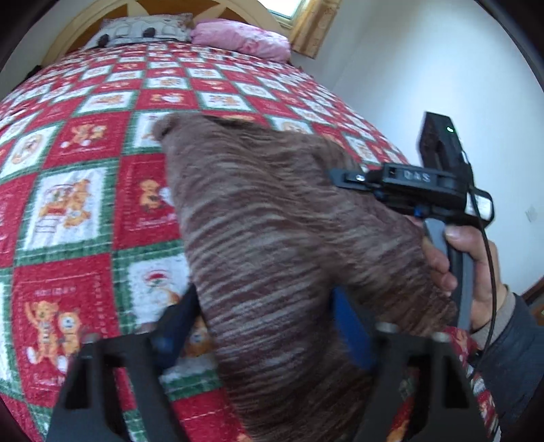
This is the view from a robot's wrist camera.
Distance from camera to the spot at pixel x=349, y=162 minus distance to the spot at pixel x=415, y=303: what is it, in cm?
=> 8.8 cm
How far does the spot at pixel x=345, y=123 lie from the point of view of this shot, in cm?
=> 47.6 cm
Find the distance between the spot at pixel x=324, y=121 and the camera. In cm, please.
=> 38.7 cm
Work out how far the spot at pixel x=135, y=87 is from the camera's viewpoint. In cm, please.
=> 23.4 cm
